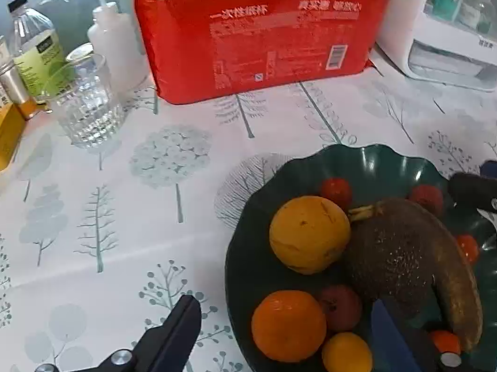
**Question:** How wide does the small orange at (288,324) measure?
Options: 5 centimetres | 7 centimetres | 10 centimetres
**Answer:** 5 centimetres

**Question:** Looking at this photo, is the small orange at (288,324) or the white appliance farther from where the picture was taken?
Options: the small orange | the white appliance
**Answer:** the white appliance

